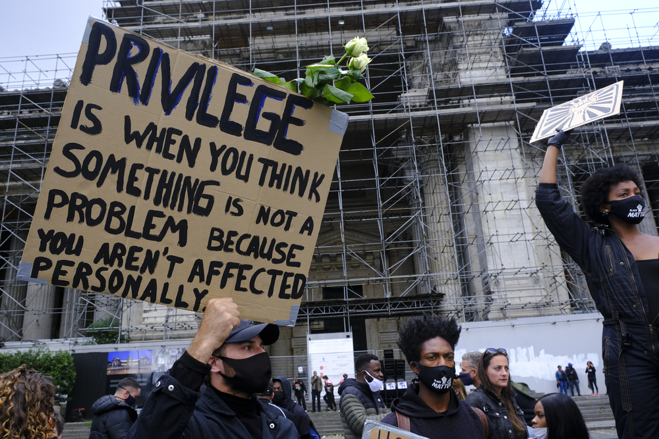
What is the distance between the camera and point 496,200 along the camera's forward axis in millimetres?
20281

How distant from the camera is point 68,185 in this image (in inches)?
99.4

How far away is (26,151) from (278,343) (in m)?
16.1

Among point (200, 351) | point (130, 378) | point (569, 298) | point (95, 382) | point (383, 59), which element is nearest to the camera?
point (200, 351)

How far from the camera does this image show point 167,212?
106 inches

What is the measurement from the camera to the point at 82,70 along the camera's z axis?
261 cm

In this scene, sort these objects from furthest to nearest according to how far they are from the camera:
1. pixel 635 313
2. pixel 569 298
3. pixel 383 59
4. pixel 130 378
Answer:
pixel 383 59 → pixel 569 298 → pixel 130 378 → pixel 635 313

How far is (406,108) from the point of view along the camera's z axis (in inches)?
881

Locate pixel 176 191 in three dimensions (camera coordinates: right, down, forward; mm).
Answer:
(-841, -153, 2723)

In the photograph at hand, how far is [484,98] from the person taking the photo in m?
21.4

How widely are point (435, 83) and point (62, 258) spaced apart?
2235 centimetres

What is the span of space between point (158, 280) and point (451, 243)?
18542 mm

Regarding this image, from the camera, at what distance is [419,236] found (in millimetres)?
21328

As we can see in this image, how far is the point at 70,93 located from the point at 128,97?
0.29 meters

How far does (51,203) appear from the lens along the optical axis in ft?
8.13

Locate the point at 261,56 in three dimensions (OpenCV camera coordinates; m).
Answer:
(-3.33, -7.95, 24.12)

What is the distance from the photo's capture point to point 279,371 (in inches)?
787

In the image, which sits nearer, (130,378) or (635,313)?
(635,313)

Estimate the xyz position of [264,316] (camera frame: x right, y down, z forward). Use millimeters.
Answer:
(-361, 538, 2744)

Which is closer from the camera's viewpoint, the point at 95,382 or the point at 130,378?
the point at 130,378

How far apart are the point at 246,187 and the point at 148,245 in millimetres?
631

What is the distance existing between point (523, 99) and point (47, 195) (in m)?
22.8
